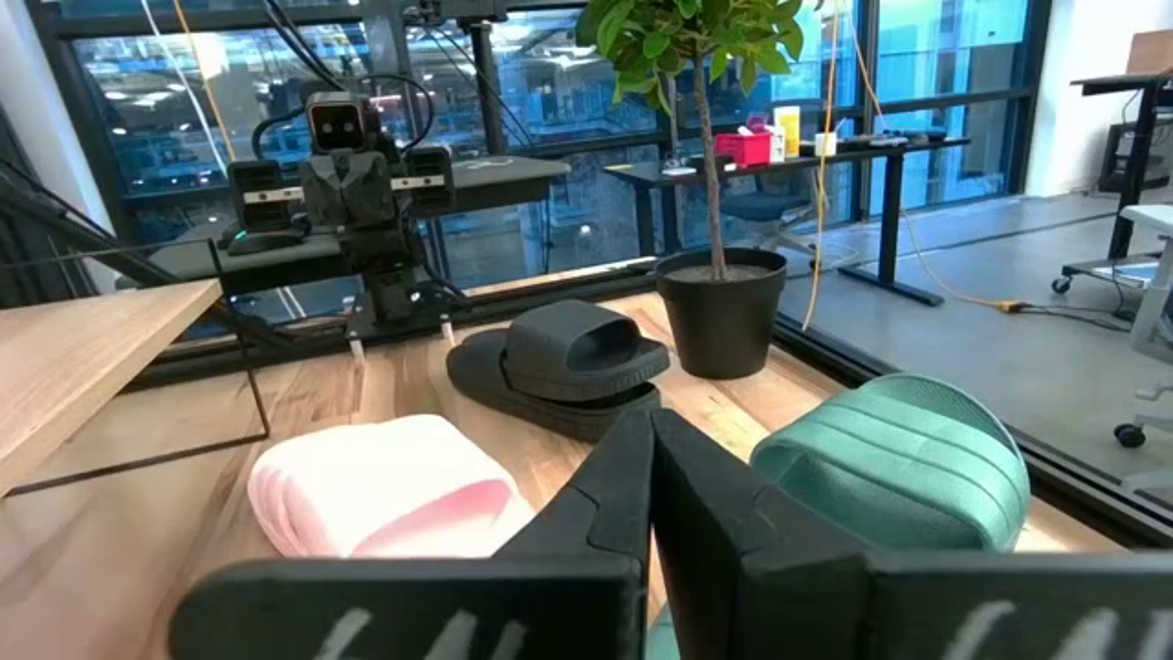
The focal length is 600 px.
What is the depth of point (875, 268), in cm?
372.3
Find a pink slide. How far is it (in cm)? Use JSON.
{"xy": [389, 488], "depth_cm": 28.3}
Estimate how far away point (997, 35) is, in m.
4.573
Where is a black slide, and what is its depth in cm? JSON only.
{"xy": [580, 356], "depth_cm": 45.9}
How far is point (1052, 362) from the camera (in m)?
2.469
